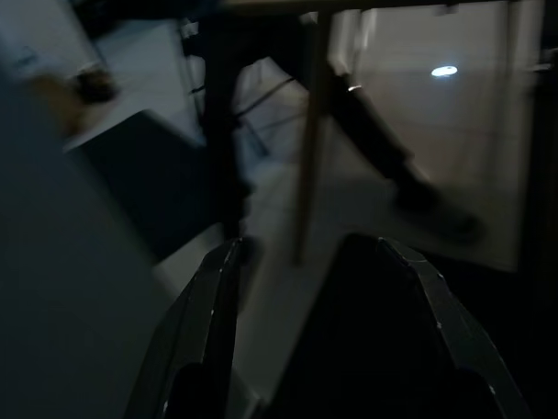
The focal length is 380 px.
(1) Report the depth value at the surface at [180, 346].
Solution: Approximately 7.0 cm.
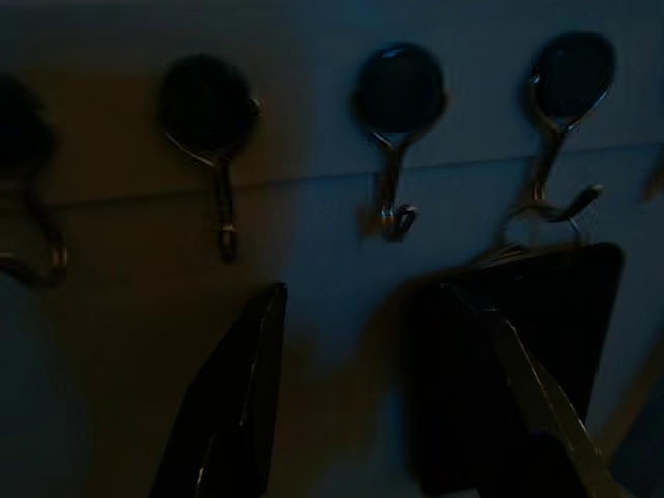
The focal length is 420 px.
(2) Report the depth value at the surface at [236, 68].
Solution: Approximately 7.8 cm.
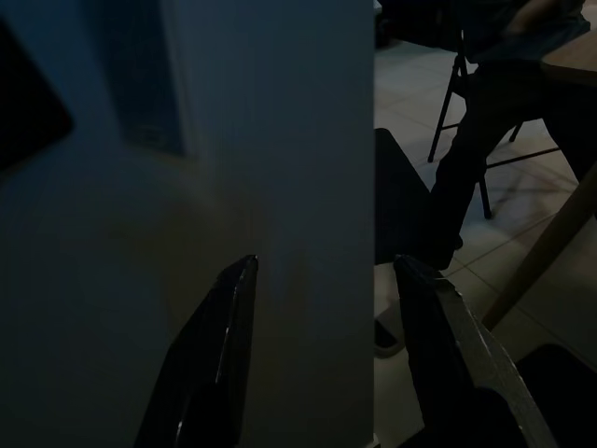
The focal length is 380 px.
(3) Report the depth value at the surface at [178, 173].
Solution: Approximately 24.1 cm.
